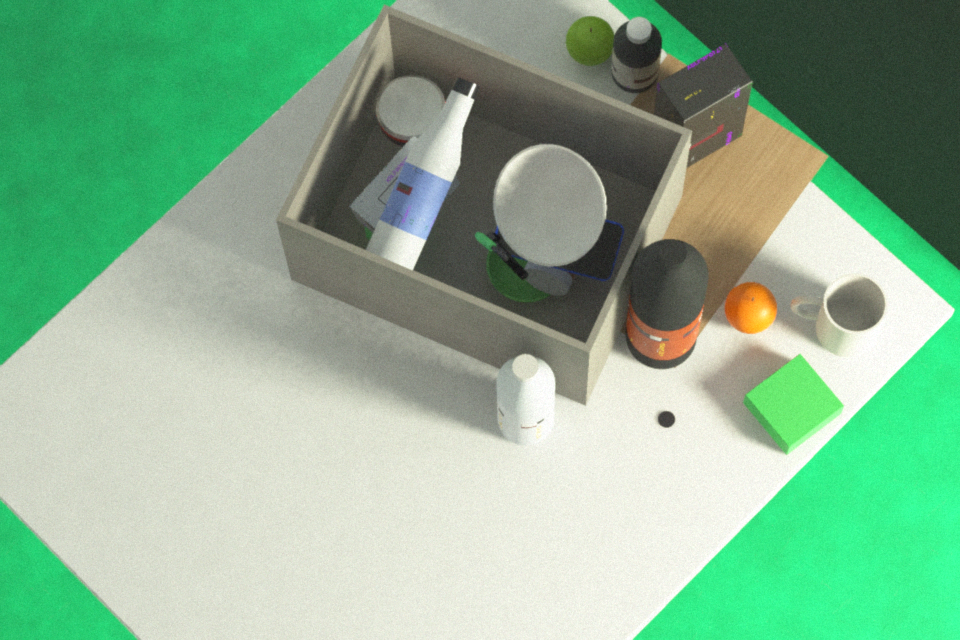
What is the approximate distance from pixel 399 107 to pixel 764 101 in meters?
1.079

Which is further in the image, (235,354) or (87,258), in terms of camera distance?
(87,258)

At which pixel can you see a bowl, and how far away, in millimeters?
[549,205], 3313 millimeters

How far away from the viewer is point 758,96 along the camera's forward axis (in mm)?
4297

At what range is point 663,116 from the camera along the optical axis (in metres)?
3.385

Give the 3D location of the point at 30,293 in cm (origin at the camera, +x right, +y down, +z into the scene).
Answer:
(-68.5, -4.0, 421.8)

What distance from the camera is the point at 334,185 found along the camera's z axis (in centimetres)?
341.8

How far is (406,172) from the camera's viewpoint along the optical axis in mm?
3249

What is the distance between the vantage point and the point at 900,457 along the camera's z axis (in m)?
4.116

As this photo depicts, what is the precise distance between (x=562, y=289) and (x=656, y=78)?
1.075ft

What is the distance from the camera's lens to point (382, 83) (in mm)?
3443

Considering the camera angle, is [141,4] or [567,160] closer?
[567,160]

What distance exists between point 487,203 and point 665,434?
0.370m

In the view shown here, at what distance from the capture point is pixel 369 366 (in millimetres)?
3407

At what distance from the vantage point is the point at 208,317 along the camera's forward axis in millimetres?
3430

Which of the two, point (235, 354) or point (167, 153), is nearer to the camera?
point (235, 354)

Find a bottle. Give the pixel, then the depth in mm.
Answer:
(636, 55), 3415 mm

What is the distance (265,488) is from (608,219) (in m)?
0.544

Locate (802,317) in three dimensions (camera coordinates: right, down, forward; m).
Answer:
(0.398, -0.003, 3.417)
